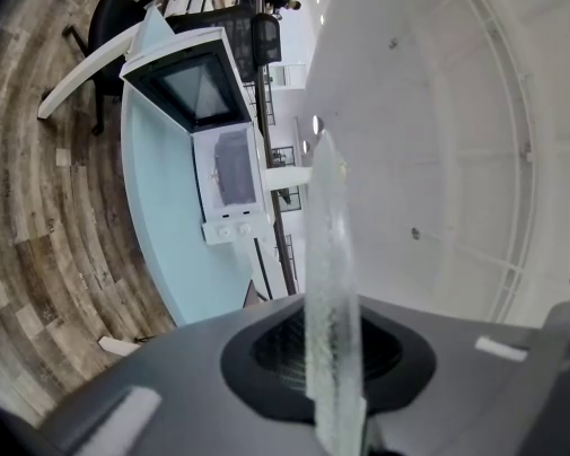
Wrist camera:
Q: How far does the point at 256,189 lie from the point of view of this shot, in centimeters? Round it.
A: 60 cm
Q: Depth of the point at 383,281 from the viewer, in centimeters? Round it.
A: 331 cm
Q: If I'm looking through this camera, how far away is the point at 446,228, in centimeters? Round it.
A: 195 cm
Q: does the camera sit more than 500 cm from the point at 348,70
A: No
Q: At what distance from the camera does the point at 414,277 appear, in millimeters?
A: 2817 mm
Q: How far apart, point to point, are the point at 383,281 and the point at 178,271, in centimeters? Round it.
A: 392 cm
